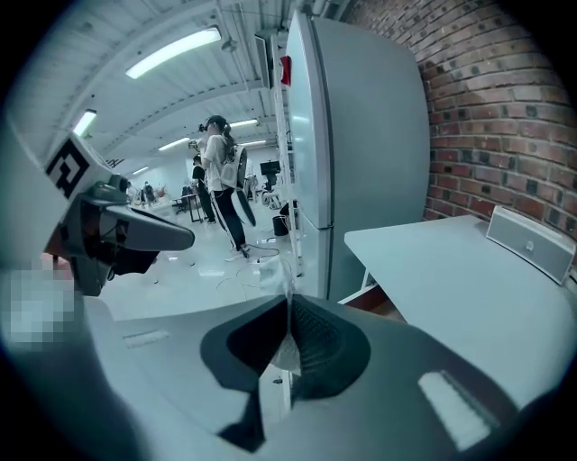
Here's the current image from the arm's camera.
depth of pixel column 359, row 142 ... 35.8 cm
larger camera distance pixel column 241, row 185 or pixel column 313, row 106 ... Pixel column 241, row 185
pixel column 172, row 164 depth value ... 336.2 cm
line length pixel column 223, row 295 to pixel column 172, row 164 ... 485.8 cm
pixel column 223, row 295 z distance from camera ... 100.7 cm
pixel column 361, row 185 depth value ... 41.2 cm
lens-to-pixel column 174, row 281 distance ... 114.1 cm
est. distance pixel column 361, row 185 to pixel column 174, row 281 ... 180.3 cm
